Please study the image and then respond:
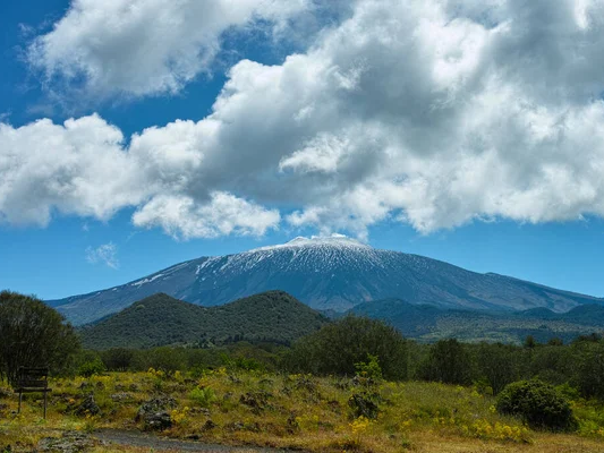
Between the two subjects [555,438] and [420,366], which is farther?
[420,366]

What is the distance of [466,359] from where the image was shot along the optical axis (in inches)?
2745

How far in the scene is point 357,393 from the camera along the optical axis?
99.9 ft

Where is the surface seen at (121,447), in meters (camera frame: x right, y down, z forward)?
(-6.62, 8.17, 17.95)

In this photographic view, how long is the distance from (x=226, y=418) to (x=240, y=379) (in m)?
7.41

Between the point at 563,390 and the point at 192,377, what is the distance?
104 feet

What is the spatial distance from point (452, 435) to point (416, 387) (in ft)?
34.6

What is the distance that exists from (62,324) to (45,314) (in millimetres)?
2903

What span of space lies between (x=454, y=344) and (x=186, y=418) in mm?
54779

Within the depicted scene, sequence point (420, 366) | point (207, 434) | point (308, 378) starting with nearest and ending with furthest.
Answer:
point (207, 434)
point (308, 378)
point (420, 366)

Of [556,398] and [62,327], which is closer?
[556,398]

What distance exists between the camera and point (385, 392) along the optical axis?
32.0 metres

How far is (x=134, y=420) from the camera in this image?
24.7 meters

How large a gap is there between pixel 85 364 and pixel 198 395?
5347 cm

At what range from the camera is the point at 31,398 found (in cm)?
2793

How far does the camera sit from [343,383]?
1346 inches

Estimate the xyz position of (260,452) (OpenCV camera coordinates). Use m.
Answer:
(-1.72, 9.33, 19.91)

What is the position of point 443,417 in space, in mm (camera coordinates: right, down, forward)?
(8274, 11164, 27880)

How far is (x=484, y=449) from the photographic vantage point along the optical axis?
21705 millimetres

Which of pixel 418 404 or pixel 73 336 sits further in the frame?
pixel 73 336

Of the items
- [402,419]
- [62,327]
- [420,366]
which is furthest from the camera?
[420,366]

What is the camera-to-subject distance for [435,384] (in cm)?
4138

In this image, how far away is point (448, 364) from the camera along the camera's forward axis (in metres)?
69.1
